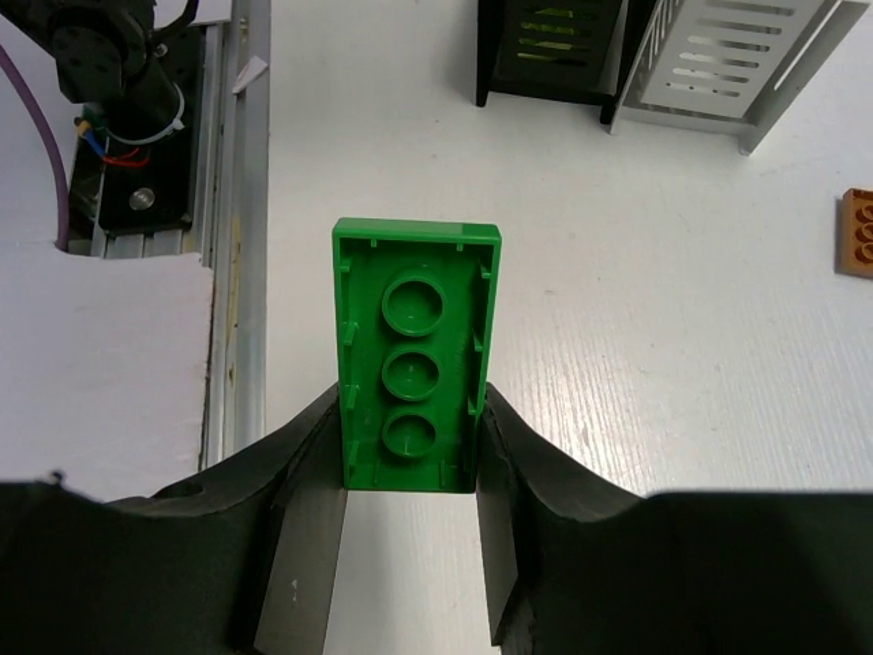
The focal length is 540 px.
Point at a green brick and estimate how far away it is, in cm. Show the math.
Location: (416, 283)
Edges: (338, 353), (487, 358)
Size in the image = sqrt((487 - 338)^2 + (358 - 353)^2) = 149 px
True size: about 3.1 cm
Distance = focal length * true size / size in the image = 540 * 3.1 / 149 = 11.2 cm
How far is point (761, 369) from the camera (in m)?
0.354
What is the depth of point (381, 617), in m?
0.316
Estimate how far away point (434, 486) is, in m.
0.131
